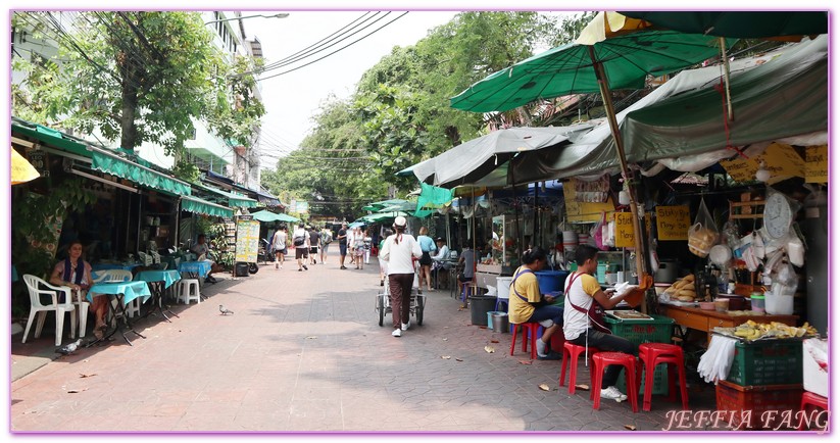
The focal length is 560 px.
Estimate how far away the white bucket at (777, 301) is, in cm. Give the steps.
Edges: (764, 303), (794, 303)
Physical span ≈ 28.1 cm
Span in pixels = 794 - 764 = 30 px
Depth = focal length · physical span / span in pixels = 560 · 28.1 / 30 = 524.5 cm
